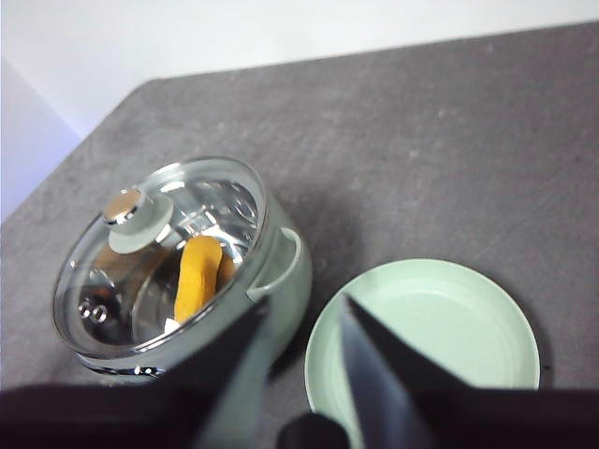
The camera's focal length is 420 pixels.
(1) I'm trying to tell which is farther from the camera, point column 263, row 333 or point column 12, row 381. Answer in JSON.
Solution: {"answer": "point column 12, row 381"}
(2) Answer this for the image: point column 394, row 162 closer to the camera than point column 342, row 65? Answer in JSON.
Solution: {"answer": true}
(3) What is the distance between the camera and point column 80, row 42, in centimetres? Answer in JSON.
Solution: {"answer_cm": 111.1}
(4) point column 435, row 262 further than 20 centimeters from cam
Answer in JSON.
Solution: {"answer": true}
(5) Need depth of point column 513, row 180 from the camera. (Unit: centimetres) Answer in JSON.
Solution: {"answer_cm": 47.7}
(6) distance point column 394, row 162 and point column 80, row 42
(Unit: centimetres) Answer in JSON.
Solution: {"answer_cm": 97.6}
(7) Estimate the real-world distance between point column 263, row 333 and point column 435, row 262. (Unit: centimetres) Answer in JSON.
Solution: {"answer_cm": 33.9}
